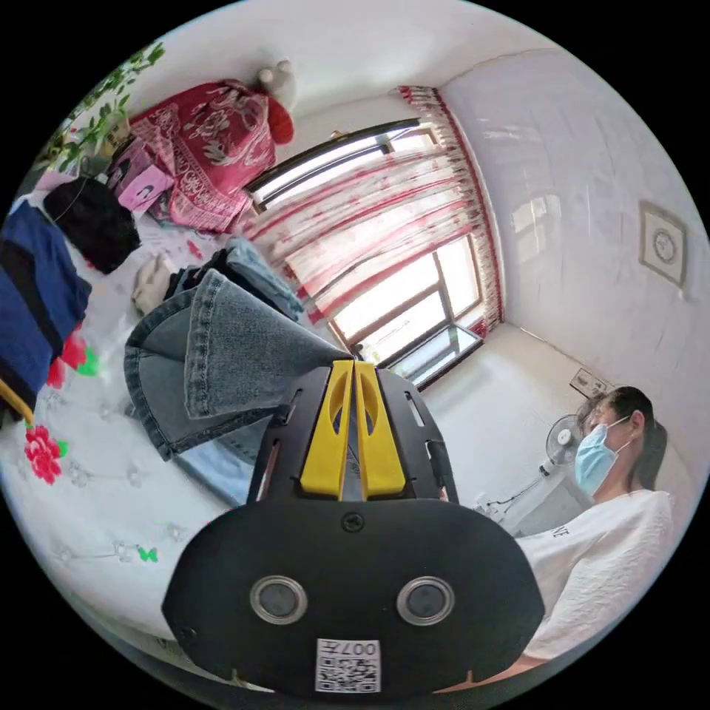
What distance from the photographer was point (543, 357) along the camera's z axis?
2140mm

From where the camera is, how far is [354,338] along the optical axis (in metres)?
2.45

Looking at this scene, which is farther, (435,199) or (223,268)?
(435,199)

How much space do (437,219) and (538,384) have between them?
2.26 m

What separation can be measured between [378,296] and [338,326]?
1.873ft

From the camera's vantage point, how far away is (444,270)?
236.8 cm

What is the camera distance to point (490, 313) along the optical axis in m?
2.75

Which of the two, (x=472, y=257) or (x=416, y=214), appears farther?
(x=472, y=257)

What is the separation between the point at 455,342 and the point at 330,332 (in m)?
1.81

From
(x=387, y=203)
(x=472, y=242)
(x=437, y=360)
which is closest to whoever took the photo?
(x=387, y=203)

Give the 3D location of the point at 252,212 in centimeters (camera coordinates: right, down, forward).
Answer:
(-84.0, -118.3, 128.3)

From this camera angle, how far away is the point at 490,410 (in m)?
2.10

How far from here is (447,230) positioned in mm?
1858

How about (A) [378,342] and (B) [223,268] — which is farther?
(A) [378,342]

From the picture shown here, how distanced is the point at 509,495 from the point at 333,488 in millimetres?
2383

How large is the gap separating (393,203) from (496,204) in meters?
1.35

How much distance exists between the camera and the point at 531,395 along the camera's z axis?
6.412ft

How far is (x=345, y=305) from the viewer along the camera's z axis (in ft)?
6.37

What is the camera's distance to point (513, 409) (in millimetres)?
1975

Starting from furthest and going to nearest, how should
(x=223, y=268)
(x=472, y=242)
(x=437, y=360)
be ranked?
(x=437, y=360), (x=472, y=242), (x=223, y=268)

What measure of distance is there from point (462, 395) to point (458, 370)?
39.4 cm

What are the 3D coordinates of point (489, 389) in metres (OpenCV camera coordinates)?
(1.643, 0.351, 2.270)

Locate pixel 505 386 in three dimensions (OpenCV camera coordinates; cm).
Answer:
(184.0, 31.5, 219.9)
